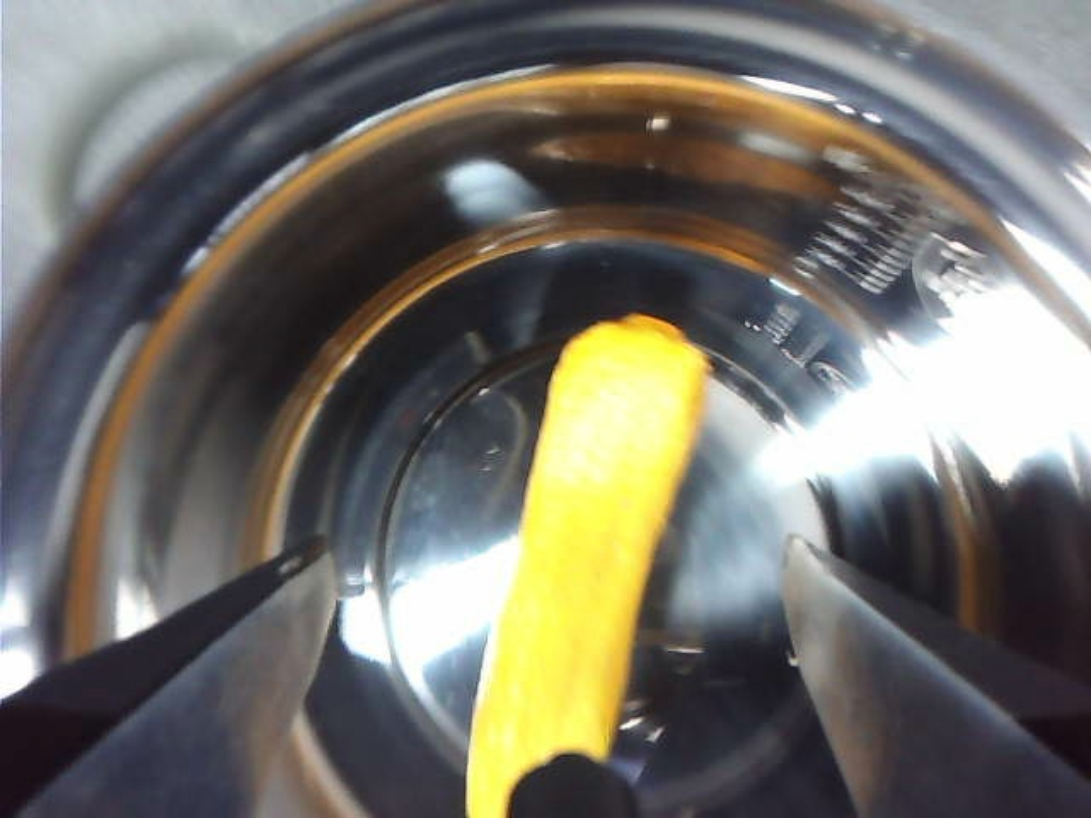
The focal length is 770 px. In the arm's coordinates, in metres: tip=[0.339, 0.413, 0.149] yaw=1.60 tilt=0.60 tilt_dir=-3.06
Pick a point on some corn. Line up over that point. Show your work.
Corn: at (599, 530)
Where the gripper would land: (565, 564)
Offset right in the picture: about 0.008 m
Offset up in the picture: about 0.008 m
Picture right, in the arm's axes = (cos(yaw), sin(yaw)) = (cos(1.60), sin(1.60)) = (-0.029, 1.000)
Picture up, in the arm's axes = (-sin(yaw), cos(yaw)) = (-1.000, -0.029)
Move = offset right * picture right + offset up * picture up = 0.008 * (-0.029, 1.000) + 0.008 * (-1.000, -0.029) = (-0.008, 0.008) m
New position = tip + move = (0.339, 0.413) + (-0.008, 0.008) = (0.331, 0.421) m
Length of the move = sqrt((-0.008)^2 + 0.008^2) = 0.011 m
Lined up already (within 0.02 m)? 0.011 < 0.02, so yes
